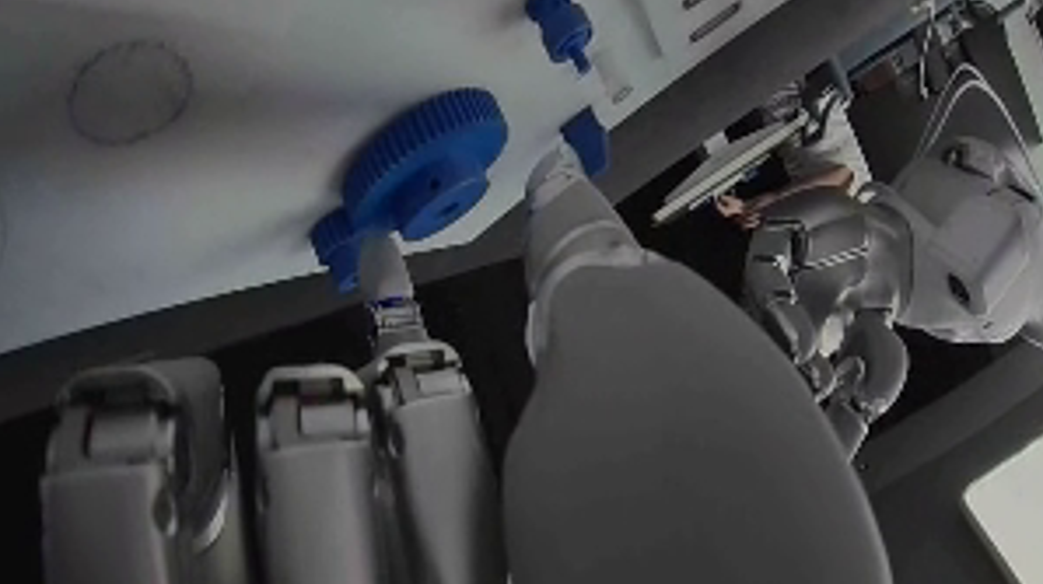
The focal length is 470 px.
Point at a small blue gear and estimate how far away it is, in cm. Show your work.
Pixel: (421, 173)
Endpoints: (352, 219), (501, 120)
Size in the image = √((501 - 352)² + (219 - 120)²) = 179 px
True size ≈ 5.3 cm
Distance = focal length × true size / size in the image = 470 × 5.3 / 179 = 13.9 cm
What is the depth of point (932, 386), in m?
2.361
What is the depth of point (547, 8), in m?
0.111
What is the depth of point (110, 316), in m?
0.112
